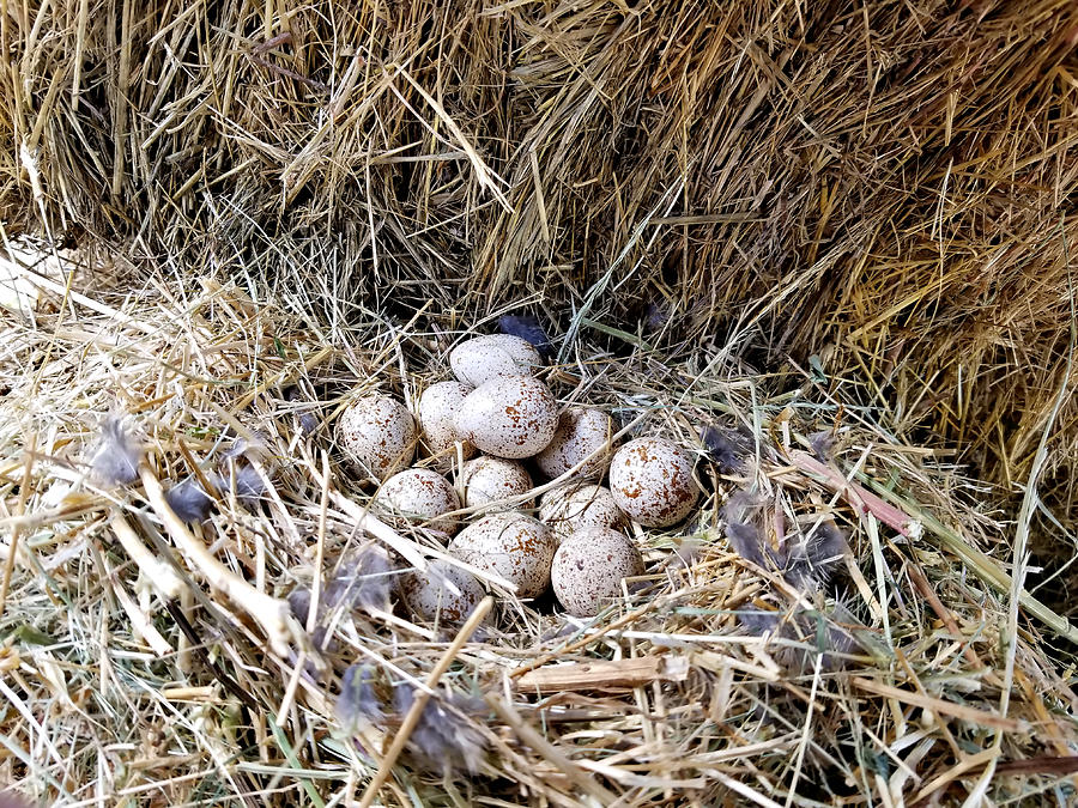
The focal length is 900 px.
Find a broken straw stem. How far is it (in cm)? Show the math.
Location: (220, 573)
Opposite edges: (139, 466), (288, 650)
Apparent span = √((288 - 139)² + (650 - 466)²) = 237 px
True span ≈ 11.2 cm
Distance from the camera = focal length · true span / apparent span = 900 · 11.2 / 237 = 42.5 cm
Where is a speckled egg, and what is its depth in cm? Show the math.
Location: (509, 550)
Opposite edges: (460, 532), (549, 564)
Apparent span = √((549 - 460)² + (564 - 532)²) = 95 px
True span ≈ 5.7 cm
Distance from the camera = focal length · true span / apparent span = 900 · 5.7 / 95 = 54.0 cm
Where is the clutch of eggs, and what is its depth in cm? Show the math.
Location: (498, 474)
Opposite edges: (340, 424), (671, 524)
Apparent span = √((671 - 340)² + (524 - 424)²) = 346 px
True span ≈ 22.0 cm
Distance from the camera = focal length · true span / apparent span = 900 · 22.0 / 346 = 57.2 cm
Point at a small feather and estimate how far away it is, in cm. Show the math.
Location: (443, 731)
Opposite edges: (398, 685), (478, 769)
Apparent span = √((478 - 398)² + (769 - 685)²) = 116 px
True span ≈ 5.2 cm
Distance from the camera = focal length · true span / apparent span = 900 · 5.2 / 116 = 40.3 cm
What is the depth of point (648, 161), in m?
0.59
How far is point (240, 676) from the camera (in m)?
0.44
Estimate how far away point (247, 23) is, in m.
0.60
